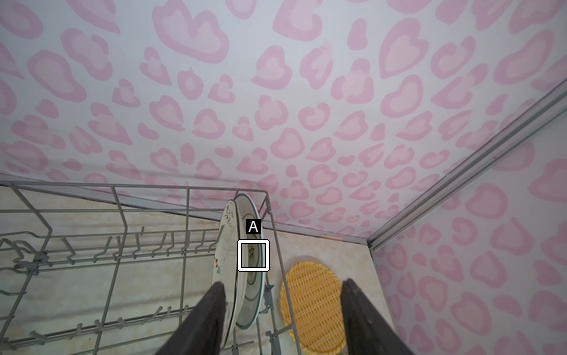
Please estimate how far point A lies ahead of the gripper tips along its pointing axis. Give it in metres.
0.141 m
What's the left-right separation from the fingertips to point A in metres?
Left by 0.037 m
